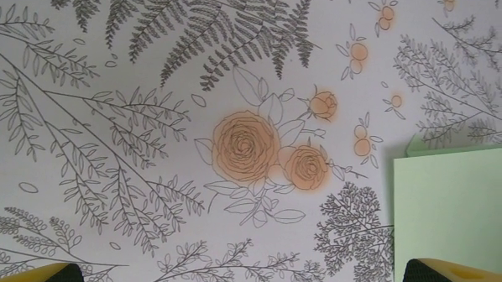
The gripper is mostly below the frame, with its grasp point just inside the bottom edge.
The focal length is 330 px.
By how much should the gripper move forward to bring its tips level with the green paper @ 447,189?
4.8 inches
Left or right of the gripper: the green paper @ 447,189?
right
